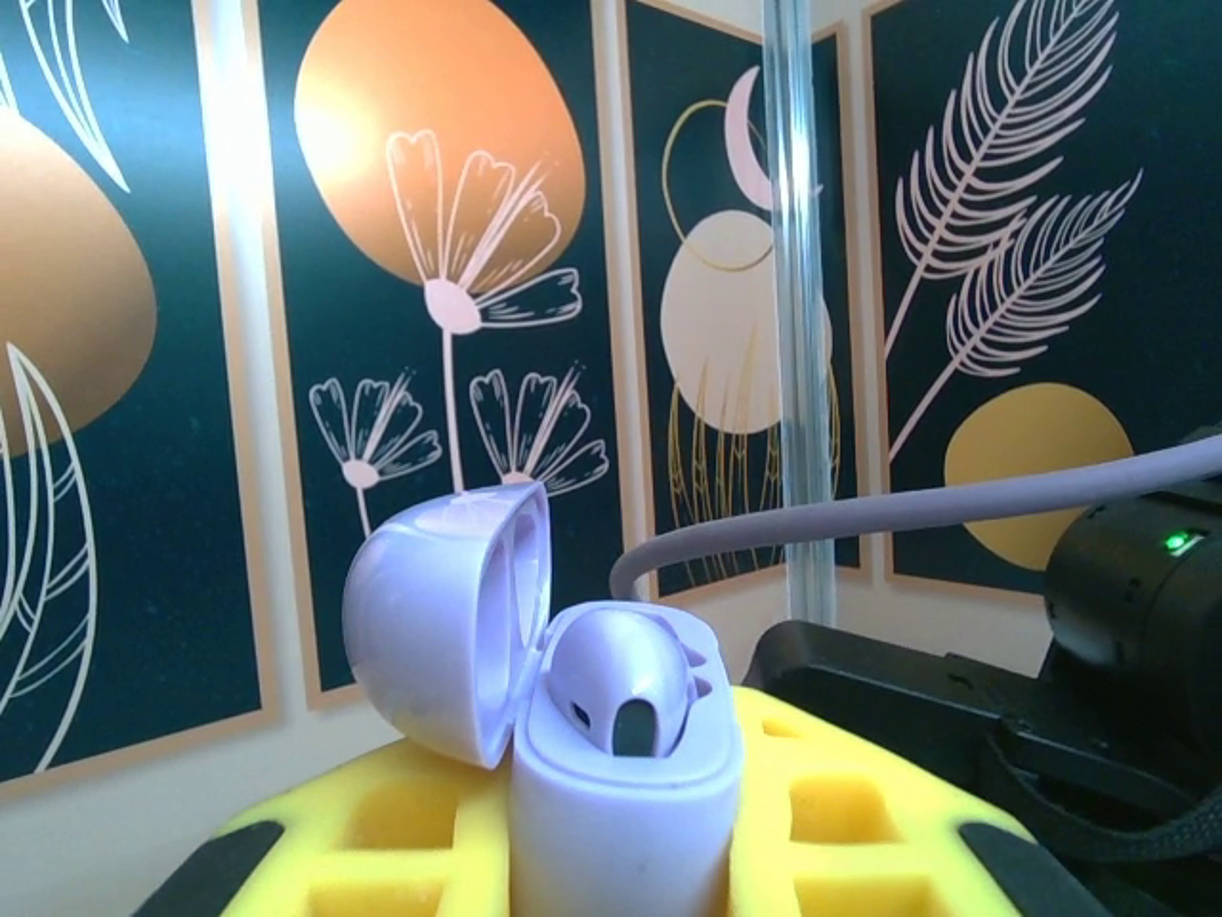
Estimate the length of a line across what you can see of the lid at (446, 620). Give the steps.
Real size ≈ 2.5 cm
Edges: (446, 495), (446, 755)
Apparent size = 755 − 495 = 260 px
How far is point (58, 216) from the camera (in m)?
0.47
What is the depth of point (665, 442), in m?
0.80
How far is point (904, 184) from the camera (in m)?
0.80
